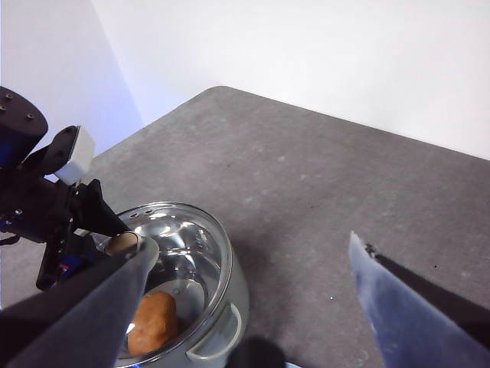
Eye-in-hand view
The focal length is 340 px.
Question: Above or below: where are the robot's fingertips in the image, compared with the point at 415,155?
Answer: below

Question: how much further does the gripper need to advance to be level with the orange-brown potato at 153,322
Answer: ~21.6 centimetres

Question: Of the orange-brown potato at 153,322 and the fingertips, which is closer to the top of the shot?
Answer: the fingertips

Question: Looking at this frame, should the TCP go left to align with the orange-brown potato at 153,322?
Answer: yes

